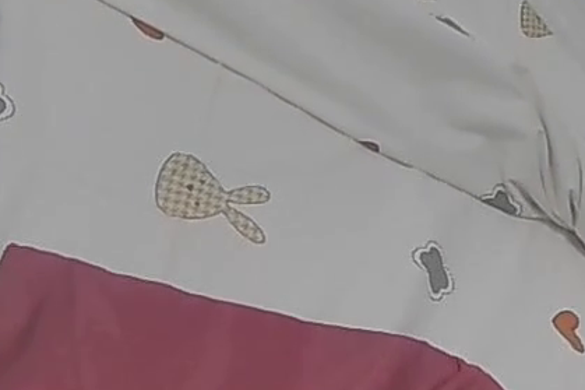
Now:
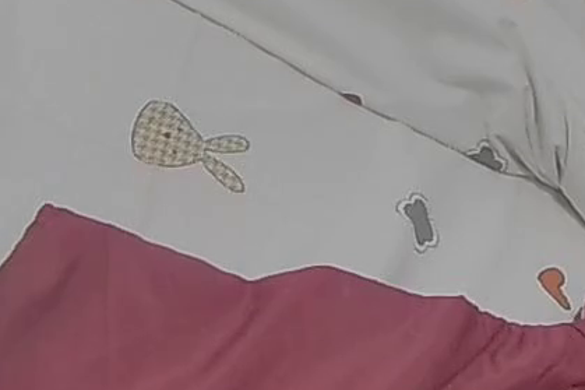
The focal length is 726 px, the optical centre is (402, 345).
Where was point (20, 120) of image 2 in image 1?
[46, 174]
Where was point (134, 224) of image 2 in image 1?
[157, 277]
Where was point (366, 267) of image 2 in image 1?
[380, 318]
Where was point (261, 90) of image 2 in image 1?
[280, 140]
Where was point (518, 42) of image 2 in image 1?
[531, 89]
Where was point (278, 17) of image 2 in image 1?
[296, 67]
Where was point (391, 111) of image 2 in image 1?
[407, 158]
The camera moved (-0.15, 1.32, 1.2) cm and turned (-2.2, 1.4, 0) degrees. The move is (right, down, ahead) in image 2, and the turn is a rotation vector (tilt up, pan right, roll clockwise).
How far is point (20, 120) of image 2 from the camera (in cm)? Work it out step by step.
Match in image 1: (46, 174)
Lens distortion: too large to triangulate
Estimated depth: about 38.6 cm
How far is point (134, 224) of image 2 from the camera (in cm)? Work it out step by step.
Match in image 1: (157, 277)
Lens distortion: too large to triangulate
Estimated depth: about 39.5 cm
